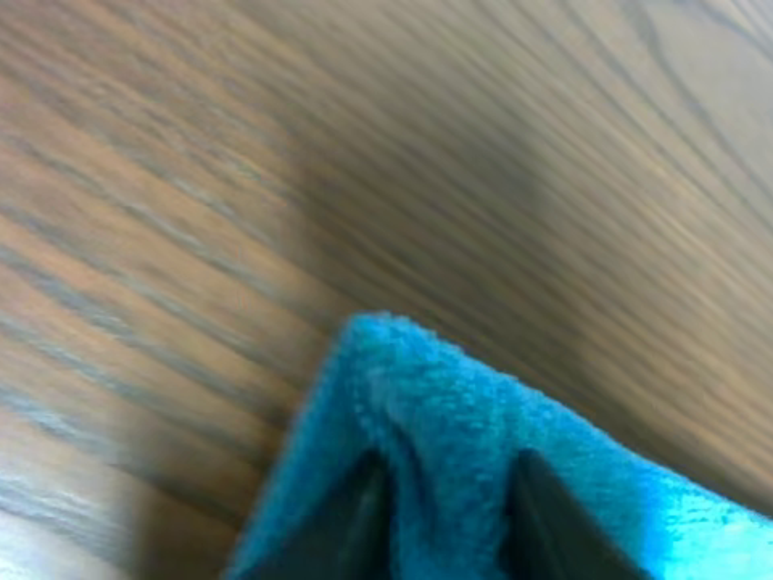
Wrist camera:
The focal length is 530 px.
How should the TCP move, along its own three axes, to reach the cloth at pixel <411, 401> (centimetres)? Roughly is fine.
1 cm left, then 1 cm up, then 1 cm forward
